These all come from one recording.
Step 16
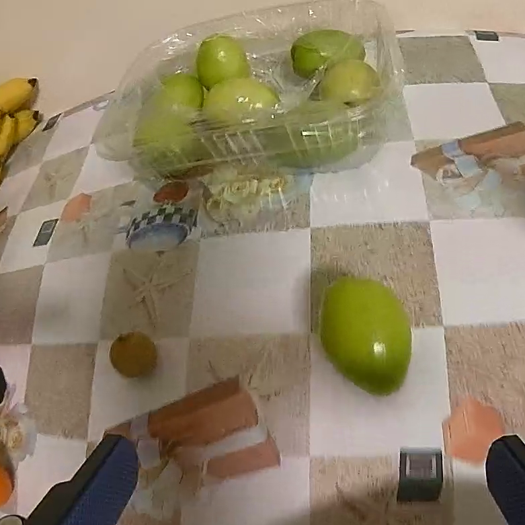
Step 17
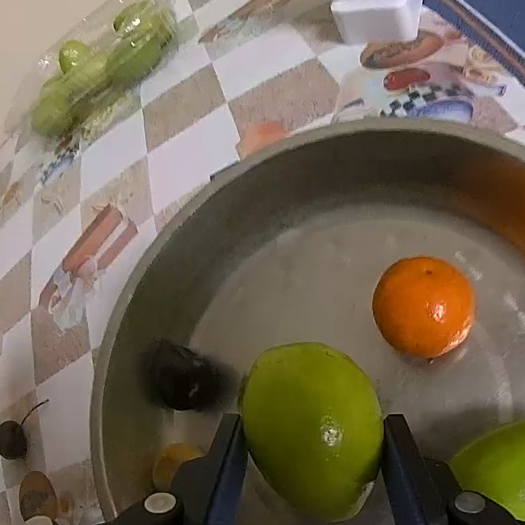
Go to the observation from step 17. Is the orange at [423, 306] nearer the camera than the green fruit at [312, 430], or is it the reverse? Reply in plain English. Weighing the orange at [423, 306] against the green fruit at [312, 430] for camera distance, the nearer is the green fruit.
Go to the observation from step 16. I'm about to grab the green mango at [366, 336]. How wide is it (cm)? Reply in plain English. The green mango at [366, 336] is approximately 4.1 cm in width.
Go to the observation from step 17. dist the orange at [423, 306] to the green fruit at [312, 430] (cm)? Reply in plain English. The distance separating the orange at [423, 306] and the green fruit at [312, 430] is roughly 5.8 cm.
